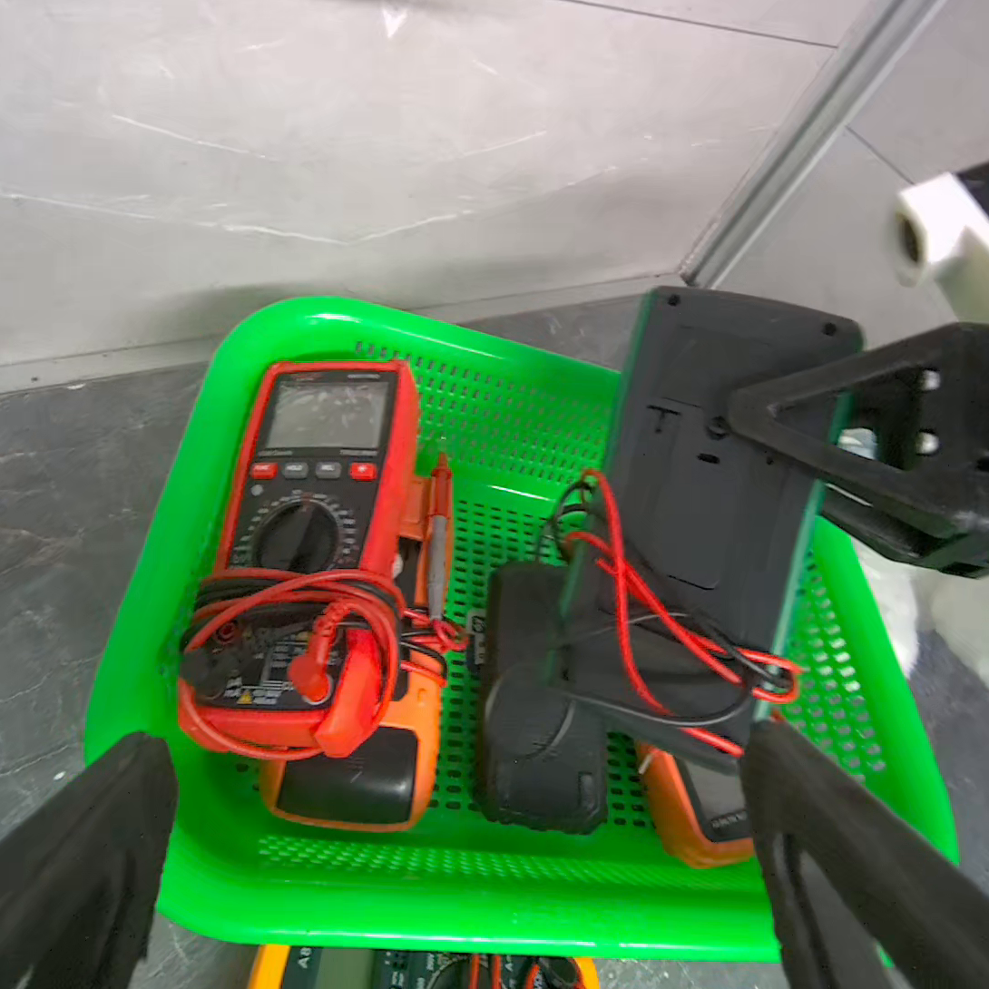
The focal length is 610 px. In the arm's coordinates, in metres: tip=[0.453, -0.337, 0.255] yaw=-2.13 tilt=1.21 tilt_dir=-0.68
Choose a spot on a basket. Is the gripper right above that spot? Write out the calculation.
Basket: pixel (474, 885)
Spot straight below the gripper: (322, 885)
Error right in the picture ≈ 0.055 m
Error up in the picture ≈ 0.003 m
Picture right, in the arm's axes = (cos(yaw), sin(yaw)) = (cos(-2.13), sin(-2.13)) = (-0.531, -0.848)
Picture up, in the arm's axes = (-sin(yaw), cos(yaw)) = (0.848, -0.531)
Move = error right × picture right + error up × picture up = 0.055 × (-0.531, -0.848) + 0.003 × (0.848, -0.531) = (-0.027, -0.048) m
Goal = tip + move = (0.453, -0.337) + (-0.027, -0.048) = (0.426, -0.385) m
Distance to move = √((-0.027)² + (-0.048)²) = 0.055 m
Lined up (within 0.02 m)? 0.055 ≥ 0.02, so no
